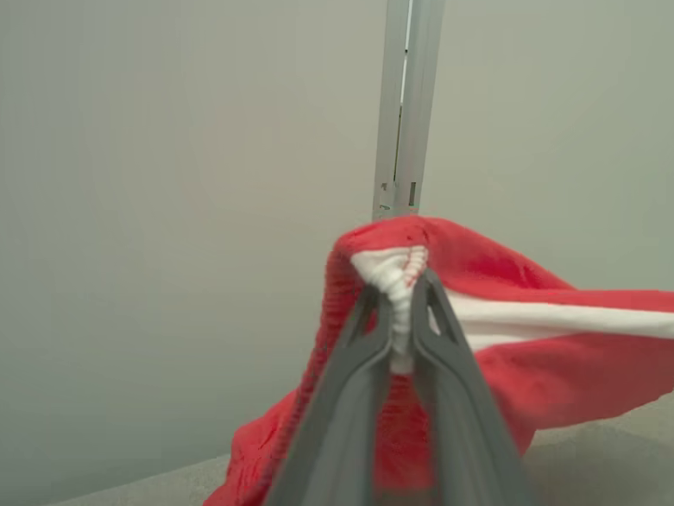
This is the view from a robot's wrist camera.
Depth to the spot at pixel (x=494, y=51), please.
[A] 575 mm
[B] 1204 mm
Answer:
A
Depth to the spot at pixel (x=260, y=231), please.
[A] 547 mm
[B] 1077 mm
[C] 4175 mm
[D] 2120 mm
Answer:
A
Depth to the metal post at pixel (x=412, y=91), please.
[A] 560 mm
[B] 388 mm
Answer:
A
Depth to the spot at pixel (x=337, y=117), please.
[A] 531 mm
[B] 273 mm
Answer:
A
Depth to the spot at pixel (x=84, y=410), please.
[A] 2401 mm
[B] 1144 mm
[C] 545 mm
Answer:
C
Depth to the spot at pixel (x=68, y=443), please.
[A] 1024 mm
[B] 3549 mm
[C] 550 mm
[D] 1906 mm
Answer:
C
